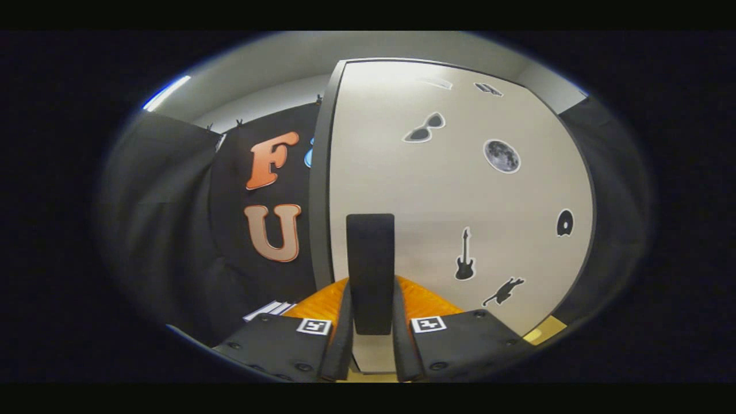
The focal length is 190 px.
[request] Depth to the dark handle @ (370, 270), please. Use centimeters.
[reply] about 11.8 cm
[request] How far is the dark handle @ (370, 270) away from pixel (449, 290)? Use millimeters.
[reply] about 100 mm
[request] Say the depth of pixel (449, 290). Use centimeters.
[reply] about 16.2 cm
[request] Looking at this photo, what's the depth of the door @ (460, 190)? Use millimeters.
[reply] about 165 mm
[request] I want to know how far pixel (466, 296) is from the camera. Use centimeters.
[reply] about 15.9 cm
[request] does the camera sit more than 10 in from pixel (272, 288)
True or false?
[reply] true
